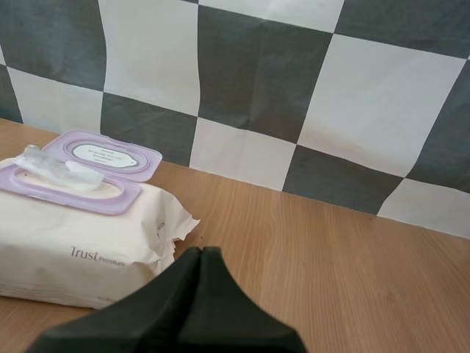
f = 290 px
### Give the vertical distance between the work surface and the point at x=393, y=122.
It's 156 millimetres up.

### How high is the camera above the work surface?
It's 234 millimetres up.

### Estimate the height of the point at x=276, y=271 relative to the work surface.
Its height is 0 millimetres.

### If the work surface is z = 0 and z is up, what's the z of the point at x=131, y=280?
It's 49 millimetres up.

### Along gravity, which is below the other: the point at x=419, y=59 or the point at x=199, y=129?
The point at x=199, y=129 is lower.

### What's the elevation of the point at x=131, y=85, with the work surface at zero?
Its height is 109 millimetres.

